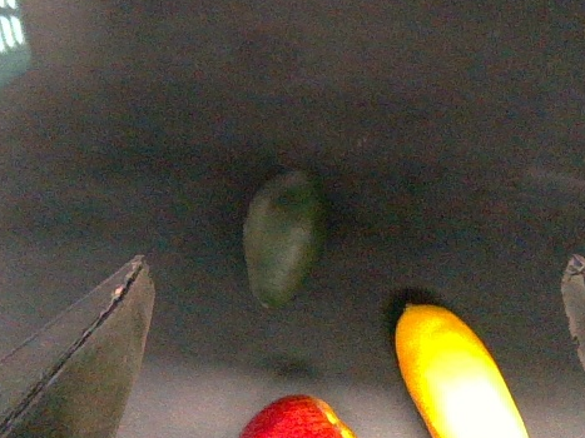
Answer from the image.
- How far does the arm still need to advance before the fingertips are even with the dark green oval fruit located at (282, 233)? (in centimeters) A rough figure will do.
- 18 centimeters.
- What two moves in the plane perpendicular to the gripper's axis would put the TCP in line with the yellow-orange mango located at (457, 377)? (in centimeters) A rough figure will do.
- Right: 7 centimeters and down: 17 centimeters.
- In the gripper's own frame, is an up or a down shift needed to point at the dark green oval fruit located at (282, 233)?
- Down.
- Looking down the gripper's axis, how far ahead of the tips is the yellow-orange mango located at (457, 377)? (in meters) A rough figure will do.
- 0.10 meters.
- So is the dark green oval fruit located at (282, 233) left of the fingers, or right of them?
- Left.
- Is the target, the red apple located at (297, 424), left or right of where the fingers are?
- Left.
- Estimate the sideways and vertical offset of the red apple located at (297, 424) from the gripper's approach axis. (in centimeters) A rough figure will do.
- Left: 1 centimeter and down: 19 centimeters.
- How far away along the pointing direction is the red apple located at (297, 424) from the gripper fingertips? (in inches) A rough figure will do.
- 3 inches.
